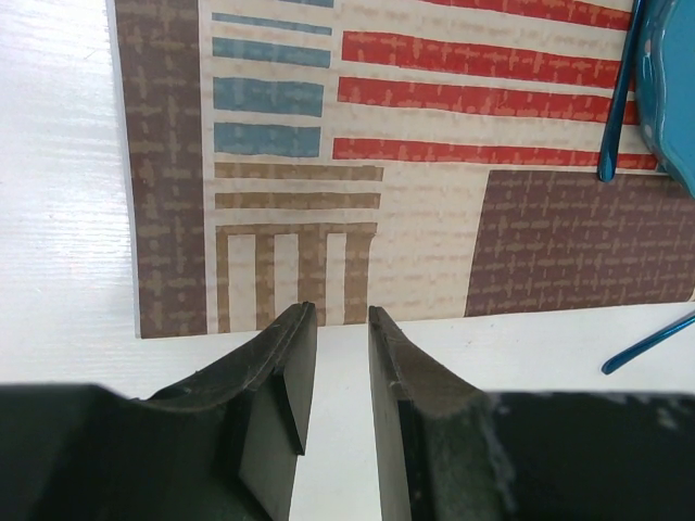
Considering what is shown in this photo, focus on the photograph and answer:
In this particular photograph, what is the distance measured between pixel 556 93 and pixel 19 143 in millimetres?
241

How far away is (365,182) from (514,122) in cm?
8.3

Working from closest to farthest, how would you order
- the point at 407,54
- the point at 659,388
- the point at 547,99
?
1. the point at 407,54
2. the point at 547,99
3. the point at 659,388

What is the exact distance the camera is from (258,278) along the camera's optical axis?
204mm

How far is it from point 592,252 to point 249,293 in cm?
20.8

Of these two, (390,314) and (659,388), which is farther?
(659,388)

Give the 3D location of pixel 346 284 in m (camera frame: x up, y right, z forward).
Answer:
(-0.010, -0.003, 0.219)

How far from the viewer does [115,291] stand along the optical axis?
7.50 inches

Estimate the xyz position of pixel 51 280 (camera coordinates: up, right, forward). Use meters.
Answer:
(-0.007, -0.130, 0.181)

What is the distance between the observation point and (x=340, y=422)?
0.26 meters

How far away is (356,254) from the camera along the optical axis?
217mm

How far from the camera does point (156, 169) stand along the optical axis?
17.7 cm

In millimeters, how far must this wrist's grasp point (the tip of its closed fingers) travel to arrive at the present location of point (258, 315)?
73

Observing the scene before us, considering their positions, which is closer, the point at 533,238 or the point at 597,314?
the point at 533,238

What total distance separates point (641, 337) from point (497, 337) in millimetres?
127

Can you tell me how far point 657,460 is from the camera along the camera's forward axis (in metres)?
0.03

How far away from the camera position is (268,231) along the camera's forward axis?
0.656 ft

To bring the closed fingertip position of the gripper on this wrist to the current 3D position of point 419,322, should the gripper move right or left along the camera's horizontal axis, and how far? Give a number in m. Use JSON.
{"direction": "right", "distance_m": 0.043}

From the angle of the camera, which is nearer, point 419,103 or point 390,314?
point 419,103

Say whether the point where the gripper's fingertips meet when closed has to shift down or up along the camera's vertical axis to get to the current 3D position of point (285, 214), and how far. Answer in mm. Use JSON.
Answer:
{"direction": "up", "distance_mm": 40}

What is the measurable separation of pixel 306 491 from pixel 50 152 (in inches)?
9.37

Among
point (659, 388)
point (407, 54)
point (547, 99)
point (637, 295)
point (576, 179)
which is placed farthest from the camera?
point (659, 388)

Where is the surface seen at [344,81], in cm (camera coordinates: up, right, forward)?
(7.9, -0.3, 18.4)

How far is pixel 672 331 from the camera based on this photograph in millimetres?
312

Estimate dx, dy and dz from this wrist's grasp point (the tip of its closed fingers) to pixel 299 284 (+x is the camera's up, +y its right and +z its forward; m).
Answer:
(0.006, -0.022, 0.062)

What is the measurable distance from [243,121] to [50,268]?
104 millimetres

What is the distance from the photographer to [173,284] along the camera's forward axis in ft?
0.64
